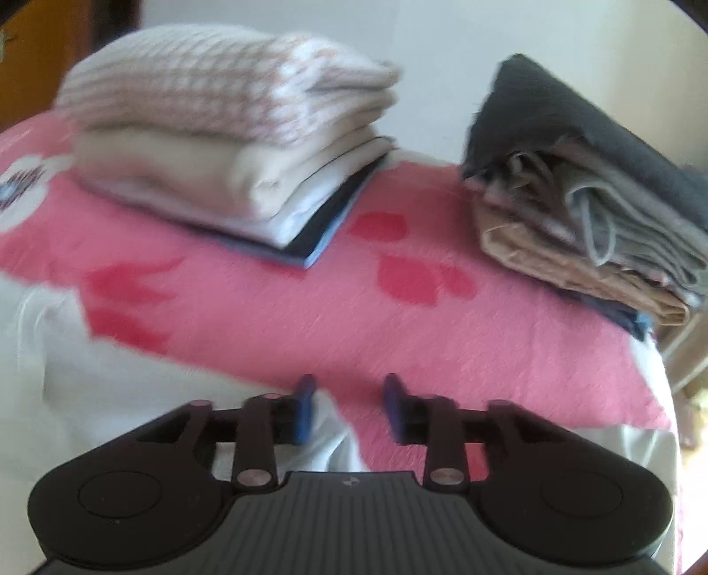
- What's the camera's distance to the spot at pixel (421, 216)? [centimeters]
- About 27.0 cm.
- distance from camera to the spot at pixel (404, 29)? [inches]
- About 29.6 in.
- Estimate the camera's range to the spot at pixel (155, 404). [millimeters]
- About 124 mm.
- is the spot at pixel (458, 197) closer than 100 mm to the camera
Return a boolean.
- False
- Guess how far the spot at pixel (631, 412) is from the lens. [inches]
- About 6.3 in.
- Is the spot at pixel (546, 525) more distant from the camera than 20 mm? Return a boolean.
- True
